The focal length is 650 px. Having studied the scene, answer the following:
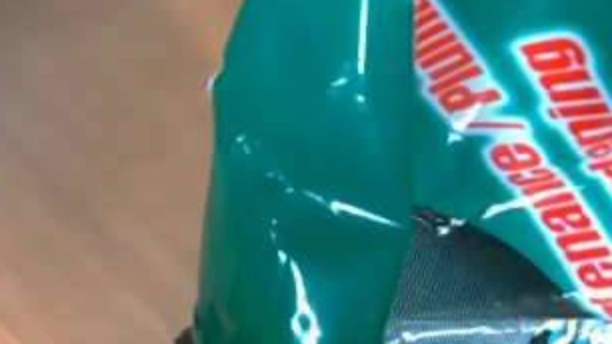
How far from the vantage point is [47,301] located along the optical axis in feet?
0.884

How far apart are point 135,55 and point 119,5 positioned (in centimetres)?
2.0

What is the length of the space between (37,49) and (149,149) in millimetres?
58

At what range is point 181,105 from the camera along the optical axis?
10.33 inches

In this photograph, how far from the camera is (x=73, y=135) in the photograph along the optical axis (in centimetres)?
25.7

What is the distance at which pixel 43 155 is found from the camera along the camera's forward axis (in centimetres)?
25.6

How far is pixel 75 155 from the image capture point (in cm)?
25.9

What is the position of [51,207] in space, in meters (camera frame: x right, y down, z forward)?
(-0.103, 0.014, 0.261)

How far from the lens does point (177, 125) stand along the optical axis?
0.264m

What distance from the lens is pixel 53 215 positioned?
0.860 ft

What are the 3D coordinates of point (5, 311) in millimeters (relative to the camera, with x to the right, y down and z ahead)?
(-124, 57, 267)

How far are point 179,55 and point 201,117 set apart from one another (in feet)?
0.087

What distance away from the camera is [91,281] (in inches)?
10.68

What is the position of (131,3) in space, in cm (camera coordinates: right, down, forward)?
(-6.9, -6.6, 24.9)

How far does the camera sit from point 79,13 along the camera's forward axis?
0.808 ft
